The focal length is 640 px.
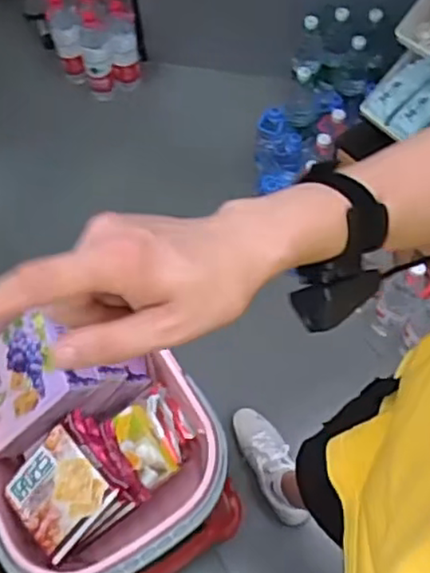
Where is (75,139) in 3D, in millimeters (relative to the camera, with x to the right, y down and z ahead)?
(-469, -499, 2107)

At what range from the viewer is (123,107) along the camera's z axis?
207.0 cm

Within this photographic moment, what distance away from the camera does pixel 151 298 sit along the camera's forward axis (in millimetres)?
324

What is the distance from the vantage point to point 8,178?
2114 millimetres

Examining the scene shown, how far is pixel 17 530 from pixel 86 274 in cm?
65.0

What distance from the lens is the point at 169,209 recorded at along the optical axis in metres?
2.37

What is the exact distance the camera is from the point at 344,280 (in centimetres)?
43.4

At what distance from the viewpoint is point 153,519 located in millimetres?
971

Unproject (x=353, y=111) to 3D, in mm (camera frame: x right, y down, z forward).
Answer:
(376, -482, 1732)

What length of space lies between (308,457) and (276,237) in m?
0.73

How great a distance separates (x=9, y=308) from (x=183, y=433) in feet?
2.37

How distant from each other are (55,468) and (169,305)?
56.7 cm

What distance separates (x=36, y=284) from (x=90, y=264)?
0.086ft

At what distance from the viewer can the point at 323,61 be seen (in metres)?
1.95

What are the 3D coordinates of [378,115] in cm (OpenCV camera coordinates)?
(34.9, -37.0, 135.8)

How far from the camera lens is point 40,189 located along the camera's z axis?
2153 millimetres

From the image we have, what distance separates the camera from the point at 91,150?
2.15m
